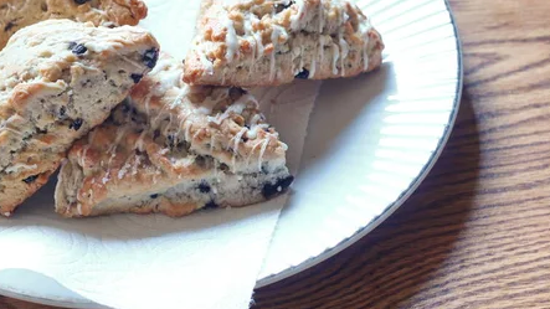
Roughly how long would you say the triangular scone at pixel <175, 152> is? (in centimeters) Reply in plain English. It measures roughly 10 cm.
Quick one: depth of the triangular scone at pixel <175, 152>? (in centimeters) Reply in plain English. Depth: 53 cm.
